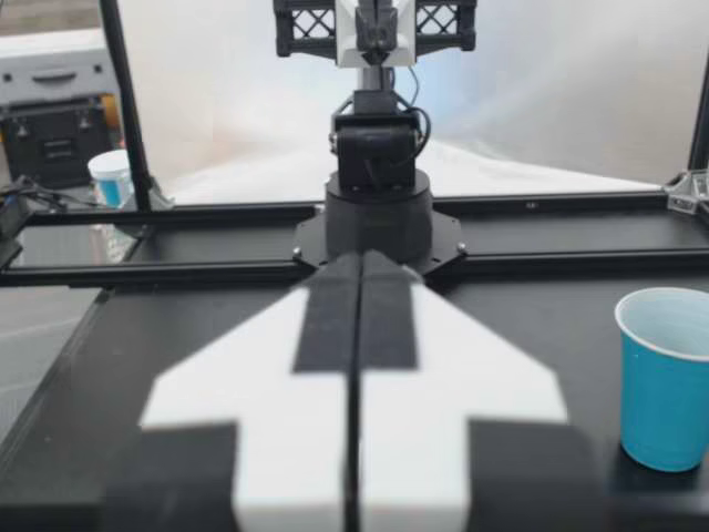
extra camera distance the spot at (x=49, y=272) compared to the cup located at (x=665, y=378) ... 33 centimetres
extra camera distance the spot at (x=20, y=75) compared to the spot at (x=593, y=68) ... 180 centimetres
extra camera distance the spot at (x=577, y=103) compared to the spot at (x=36, y=396) ... 42 centimetres
extra camera distance the spot at (x=538, y=185) compared to the spot at (x=82, y=355) ... 38 centimetres
straight-line distance the cup located at (x=665, y=378) to the spot at (x=82, y=355) ... 53 centimetres
true distance the spot at (x=49, y=272) to the spot at (x=36, y=396) ... 23 centimetres
